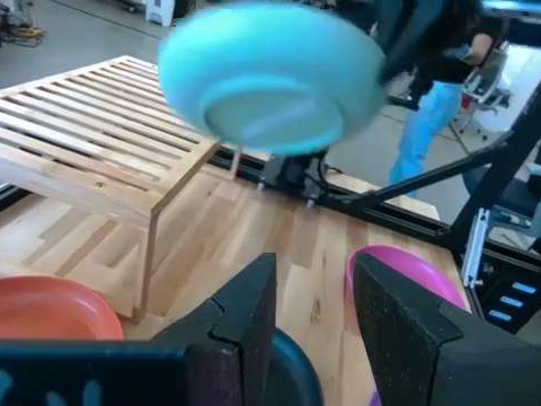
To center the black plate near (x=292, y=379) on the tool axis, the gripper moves 0.4 cm to the left and 26.7 cm down.
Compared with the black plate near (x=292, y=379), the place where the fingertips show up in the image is higher.
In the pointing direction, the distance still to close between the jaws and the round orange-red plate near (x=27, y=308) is 23.0 cm.
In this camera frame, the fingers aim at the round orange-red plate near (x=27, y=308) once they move down.
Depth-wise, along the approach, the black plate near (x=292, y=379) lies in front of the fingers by 22.1 cm.
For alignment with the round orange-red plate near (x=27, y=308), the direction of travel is left.
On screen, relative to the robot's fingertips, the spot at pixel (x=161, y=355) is lower.
